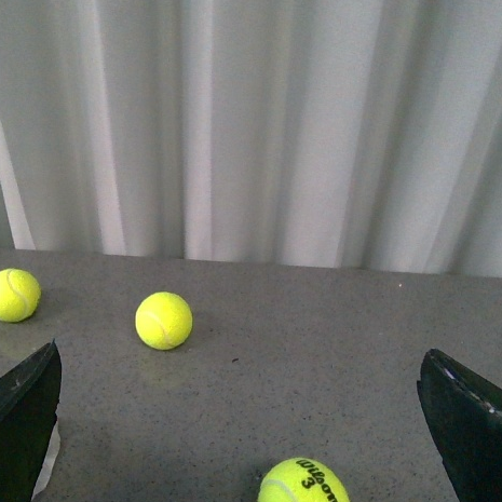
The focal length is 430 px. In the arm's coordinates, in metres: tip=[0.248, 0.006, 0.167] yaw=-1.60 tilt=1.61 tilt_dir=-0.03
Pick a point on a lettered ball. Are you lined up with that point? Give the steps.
Lettered ball: pixel (303, 489)
Going straight down, the gripper lands: below the picture
Error right in the picture ≈ 0.060 m
Error up in the picture ≈ 0.116 m
Picture right, in the arm's axes = (cos(yaw), sin(yaw)) = (cos(-1.60), sin(-1.60)) = (-0.029, -1.000)
Picture up, in the arm's axes = (-sin(yaw), cos(yaw)) = (1.000, -0.029)
Move = error right * picture right + error up * picture up = 0.060 * (-0.029, -1.000) + 0.116 * (1.000, -0.029) = (0.114, -0.063) m
Goal = tip + move = (0.248, 0.006) + (0.114, -0.063) = (0.362, -0.057) m
Distance to move = sqrt(0.114^2 + (-0.063)^2) = 0.130 m
Lined up (within 0.02 m)? 0.130 >= 0.02, so no
